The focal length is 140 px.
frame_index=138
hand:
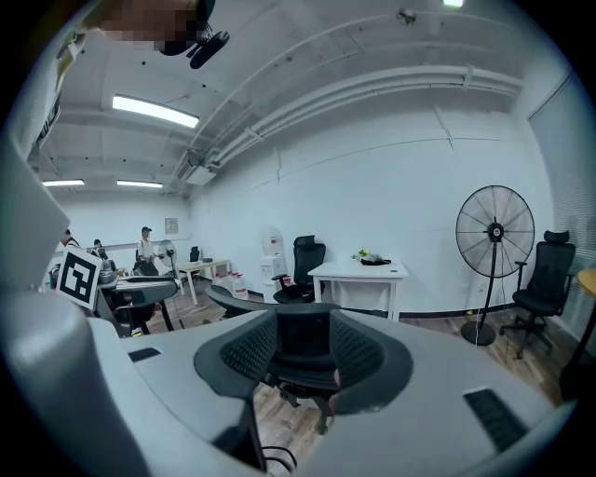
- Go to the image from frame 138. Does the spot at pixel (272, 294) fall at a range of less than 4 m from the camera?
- yes
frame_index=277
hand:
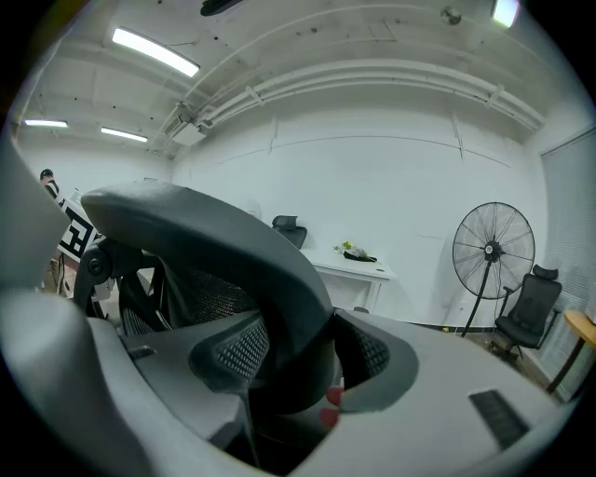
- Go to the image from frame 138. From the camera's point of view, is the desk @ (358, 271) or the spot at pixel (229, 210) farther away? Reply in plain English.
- In terms of distance to the camera, between the spot at pixel (229, 210) and the desk @ (358, 271) the larger belongs to the spot at pixel (229, 210).
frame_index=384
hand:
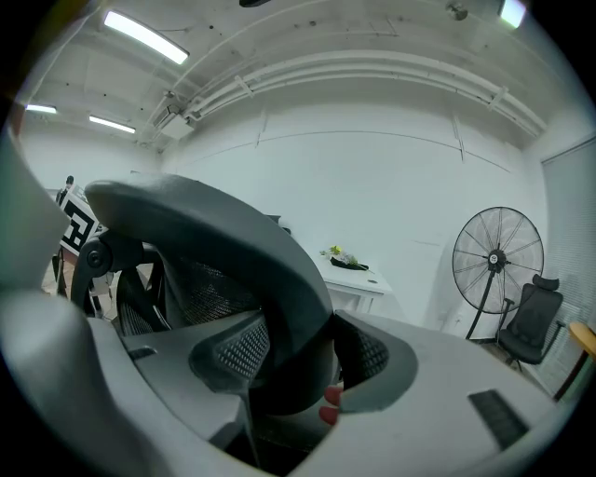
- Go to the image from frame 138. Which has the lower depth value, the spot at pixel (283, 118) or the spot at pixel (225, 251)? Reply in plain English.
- Of the spot at pixel (225, 251) and the spot at pixel (283, 118), the one nearer the lens is the spot at pixel (283, 118).
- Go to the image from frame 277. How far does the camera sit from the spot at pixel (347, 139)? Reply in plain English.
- The distance between the lens and the spot at pixel (347, 139) is 1.55 m.
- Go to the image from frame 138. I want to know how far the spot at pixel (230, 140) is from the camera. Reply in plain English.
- In camera coordinates, the spot at pixel (230, 140) has a depth of 2.79 m.
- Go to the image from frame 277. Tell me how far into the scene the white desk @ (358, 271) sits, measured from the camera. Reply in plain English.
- The distance between the lens and the white desk @ (358, 271) is 1.04 m.
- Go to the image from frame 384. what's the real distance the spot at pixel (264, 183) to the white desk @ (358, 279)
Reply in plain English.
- A string stretched from the spot at pixel (264, 183) to the white desk @ (358, 279) would measure 1.56 m.
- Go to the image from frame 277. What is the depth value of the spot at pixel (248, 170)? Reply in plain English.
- From where the picture was taken, the spot at pixel (248, 170) is about 2.22 m away.
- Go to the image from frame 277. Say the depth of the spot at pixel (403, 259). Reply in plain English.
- Relative to the camera, the spot at pixel (403, 259) sits at a depth of 1.38 m.
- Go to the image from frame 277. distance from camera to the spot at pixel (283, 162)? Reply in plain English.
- As far as I can tell, the spot at pixel (283, 162) is 1.93 m from the camera.
